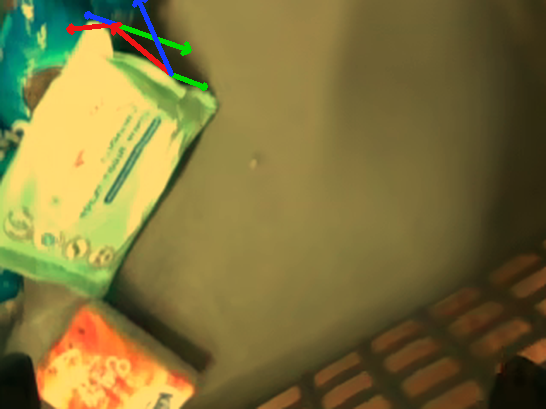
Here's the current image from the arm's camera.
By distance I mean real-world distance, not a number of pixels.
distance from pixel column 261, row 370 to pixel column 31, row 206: 15 cm
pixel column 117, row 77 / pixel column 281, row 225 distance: 12 cm
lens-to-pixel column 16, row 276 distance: 30 cm
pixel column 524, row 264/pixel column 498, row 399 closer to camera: Pixel column 498, row 399
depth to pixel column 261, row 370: 32 cm
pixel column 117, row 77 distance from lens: 27 cm
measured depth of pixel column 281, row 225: 31 cm
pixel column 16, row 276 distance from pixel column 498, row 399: 27 cm
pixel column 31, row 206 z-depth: 28 cm
